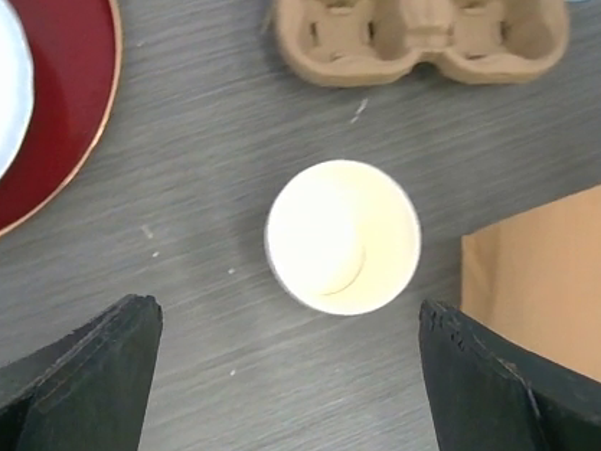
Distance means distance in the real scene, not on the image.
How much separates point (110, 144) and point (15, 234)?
0.09 meters

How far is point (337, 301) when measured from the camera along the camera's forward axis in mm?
321

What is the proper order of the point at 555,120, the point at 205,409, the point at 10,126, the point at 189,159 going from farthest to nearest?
the point at 555,120
the point at 189,159
the point at 205,409
the point at 10,126

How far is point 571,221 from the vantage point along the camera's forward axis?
293 mm

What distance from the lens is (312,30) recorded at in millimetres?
434

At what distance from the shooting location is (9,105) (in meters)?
0.37

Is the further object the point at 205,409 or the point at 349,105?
the point at 349,105

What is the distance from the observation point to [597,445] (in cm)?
6.2

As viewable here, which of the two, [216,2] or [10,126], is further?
[216,2]

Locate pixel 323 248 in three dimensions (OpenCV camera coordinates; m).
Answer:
(0.016, 0.016, 0.403)

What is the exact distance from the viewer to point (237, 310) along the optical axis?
0.41 metres

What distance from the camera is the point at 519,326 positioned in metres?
0.34

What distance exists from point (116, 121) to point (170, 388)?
0.20m

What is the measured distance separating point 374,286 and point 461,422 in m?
0.23

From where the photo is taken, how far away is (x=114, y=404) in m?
0.11

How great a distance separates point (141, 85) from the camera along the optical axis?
0.43 meters

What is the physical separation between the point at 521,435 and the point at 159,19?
427 millimetres

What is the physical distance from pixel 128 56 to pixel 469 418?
39.8cm

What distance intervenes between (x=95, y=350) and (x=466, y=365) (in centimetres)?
7.0

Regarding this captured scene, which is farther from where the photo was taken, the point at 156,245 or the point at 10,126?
the point at 156,245

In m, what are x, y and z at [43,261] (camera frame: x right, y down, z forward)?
(-0.183, 0.026, 0.401)

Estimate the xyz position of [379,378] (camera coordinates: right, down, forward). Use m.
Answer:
(0.059, 0.113, 0.415)

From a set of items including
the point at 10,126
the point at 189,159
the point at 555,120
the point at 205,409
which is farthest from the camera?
the point at 555,120
